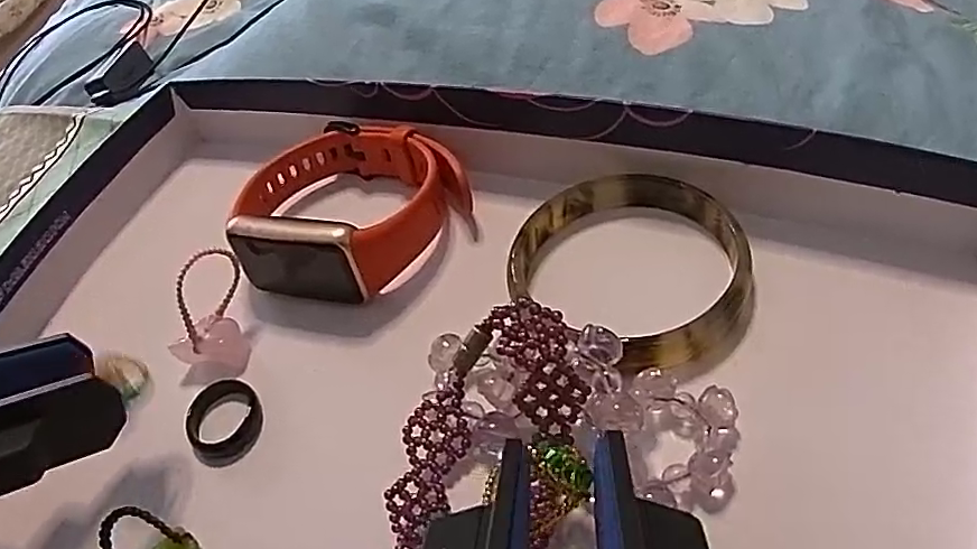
Question: Before grasping, the arm should get the orange watch into the image centre. Should the camera yaw left or right?
Answer: left

Question: If you cut the photo in half but wanted to keep the orange watch, which half would you throw away, right or left?
Answer: right

Question: To hold on to the white tray near [898, 467] for as long as possible while panning, which way should the camera go, right or left?
Answer: right

